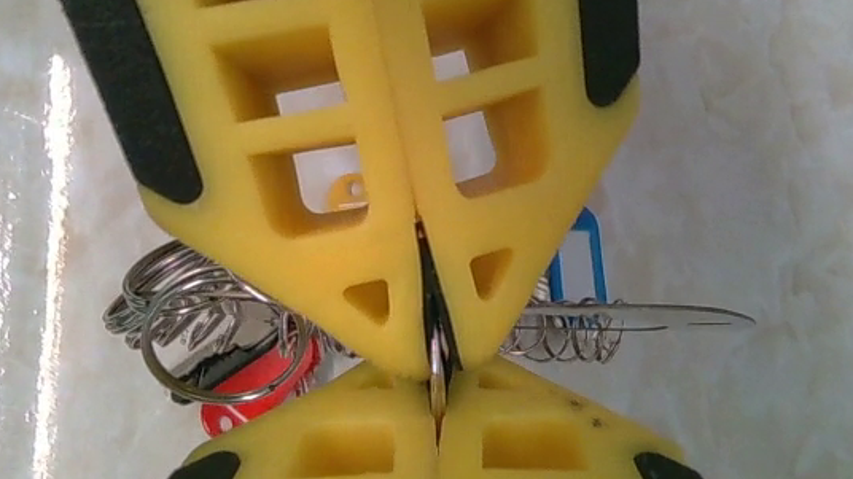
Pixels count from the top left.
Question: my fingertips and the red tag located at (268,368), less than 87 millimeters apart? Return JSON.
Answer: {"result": false}

